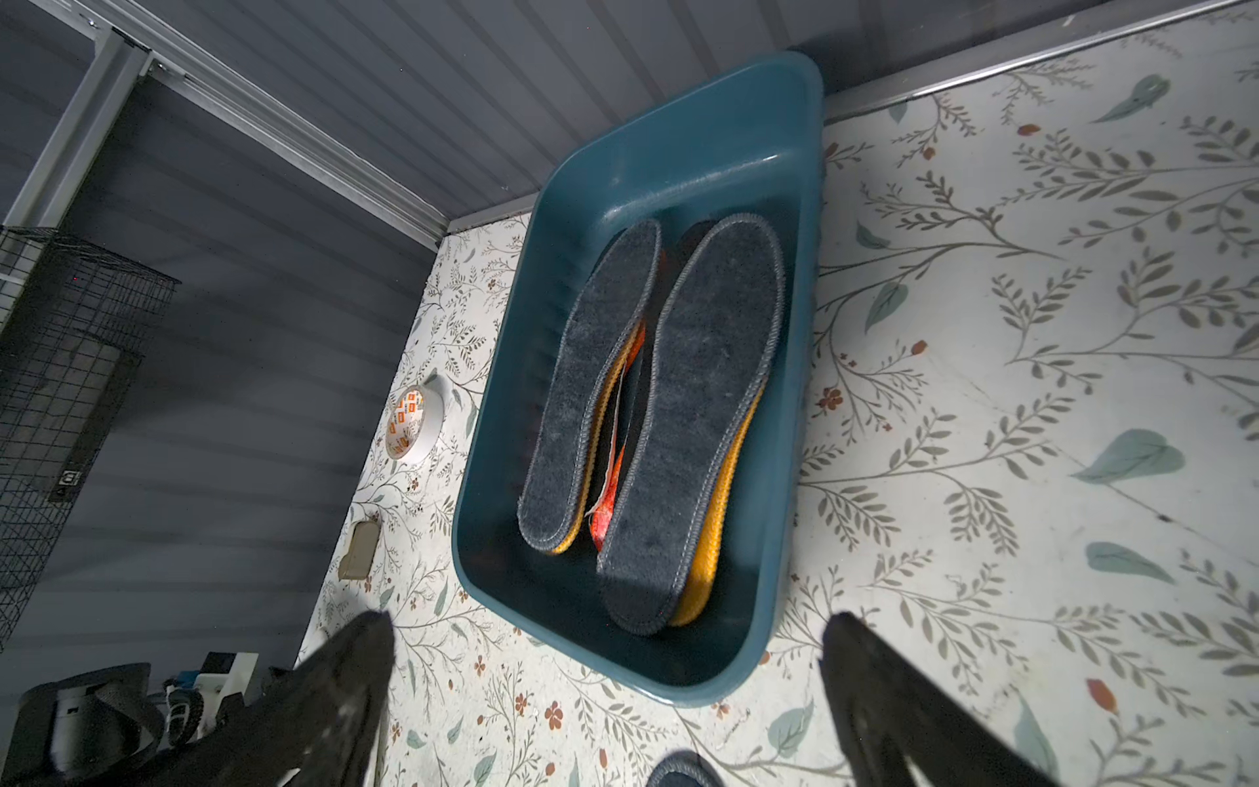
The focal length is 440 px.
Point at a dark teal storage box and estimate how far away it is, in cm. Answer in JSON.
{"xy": [723, 151], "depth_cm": 33.5}
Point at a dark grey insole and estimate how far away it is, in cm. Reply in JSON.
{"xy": [723, 309], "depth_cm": 28.5}
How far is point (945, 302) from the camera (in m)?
0.239
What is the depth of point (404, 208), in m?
0.710
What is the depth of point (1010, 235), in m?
0.229
